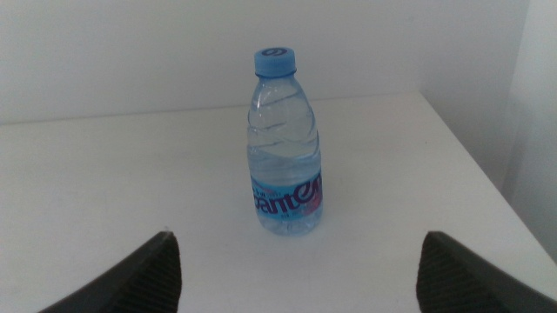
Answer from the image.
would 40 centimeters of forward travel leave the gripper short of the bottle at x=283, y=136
No
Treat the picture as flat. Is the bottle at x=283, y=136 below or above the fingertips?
Above
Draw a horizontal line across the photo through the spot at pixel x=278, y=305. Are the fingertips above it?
Yes
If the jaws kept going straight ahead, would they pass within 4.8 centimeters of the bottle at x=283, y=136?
Yes
